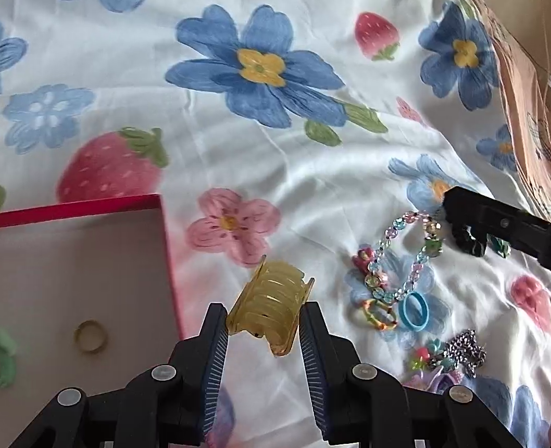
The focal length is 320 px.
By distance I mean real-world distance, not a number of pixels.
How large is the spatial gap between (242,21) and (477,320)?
0.516m

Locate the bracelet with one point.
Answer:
[395,261]

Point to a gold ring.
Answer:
(89, 335)

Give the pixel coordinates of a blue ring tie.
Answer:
[413, 312]

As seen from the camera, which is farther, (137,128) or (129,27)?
(129,27)

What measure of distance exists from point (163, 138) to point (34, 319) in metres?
0.215

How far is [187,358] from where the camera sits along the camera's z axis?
0.085 m

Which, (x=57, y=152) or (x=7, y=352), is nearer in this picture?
(x=7, y=352)

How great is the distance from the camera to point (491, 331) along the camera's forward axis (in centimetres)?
26.7

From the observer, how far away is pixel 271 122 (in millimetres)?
384

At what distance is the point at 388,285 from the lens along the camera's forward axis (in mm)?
274

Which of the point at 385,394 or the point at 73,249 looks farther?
the point at 73,249

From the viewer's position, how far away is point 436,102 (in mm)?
627

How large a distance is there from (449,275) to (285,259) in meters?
0.187

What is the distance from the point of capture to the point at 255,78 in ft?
1.455

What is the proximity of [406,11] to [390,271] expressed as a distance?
22.88 inches

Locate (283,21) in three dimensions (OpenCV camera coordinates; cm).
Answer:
(1.5, -34.2, 46.7)

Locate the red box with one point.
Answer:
(161, 249)

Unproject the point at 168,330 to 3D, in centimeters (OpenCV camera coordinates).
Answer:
(-7.0, 7.0, 19.6)

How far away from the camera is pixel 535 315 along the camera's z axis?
0.301 m

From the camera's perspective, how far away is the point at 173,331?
196mm
